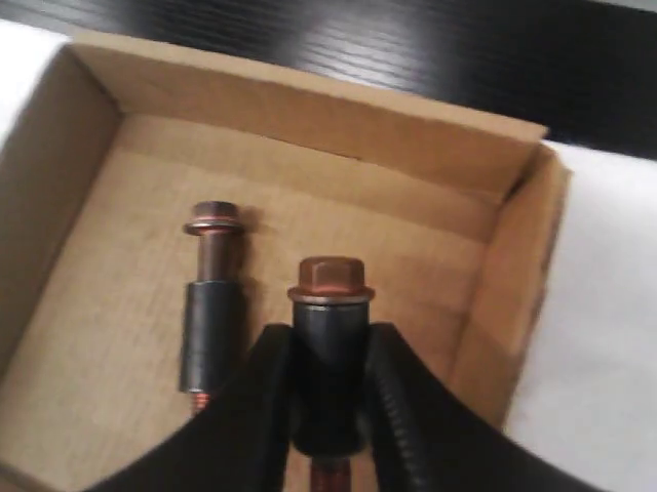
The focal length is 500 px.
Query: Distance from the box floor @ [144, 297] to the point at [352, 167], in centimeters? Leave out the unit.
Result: 9.0
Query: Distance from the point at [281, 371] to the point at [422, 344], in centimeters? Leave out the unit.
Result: 8.3
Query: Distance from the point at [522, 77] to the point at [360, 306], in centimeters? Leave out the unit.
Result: 12.7
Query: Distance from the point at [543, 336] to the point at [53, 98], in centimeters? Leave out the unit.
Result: 18.3
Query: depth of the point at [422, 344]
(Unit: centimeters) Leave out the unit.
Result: 16.7
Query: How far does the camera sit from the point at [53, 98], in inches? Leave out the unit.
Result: 6.9
